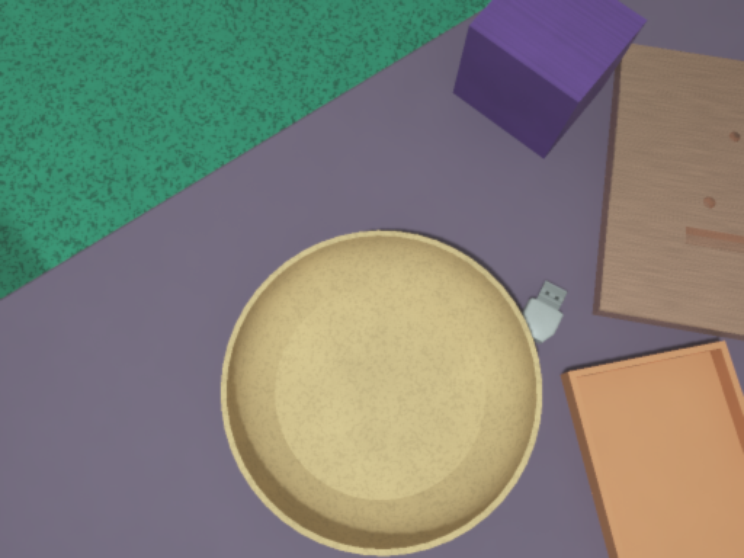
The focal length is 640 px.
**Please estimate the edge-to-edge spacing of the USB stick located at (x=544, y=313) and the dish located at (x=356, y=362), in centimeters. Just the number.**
1.1

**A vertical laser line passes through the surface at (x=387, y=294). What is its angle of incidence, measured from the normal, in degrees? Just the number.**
2

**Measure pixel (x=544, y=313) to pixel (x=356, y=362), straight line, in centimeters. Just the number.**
9.4

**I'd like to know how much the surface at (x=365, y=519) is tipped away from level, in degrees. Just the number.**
47

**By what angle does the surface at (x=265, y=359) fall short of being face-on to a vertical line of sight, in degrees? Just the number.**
43

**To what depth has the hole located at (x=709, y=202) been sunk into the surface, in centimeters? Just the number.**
0.6

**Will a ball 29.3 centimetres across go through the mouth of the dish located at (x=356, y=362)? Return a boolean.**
False

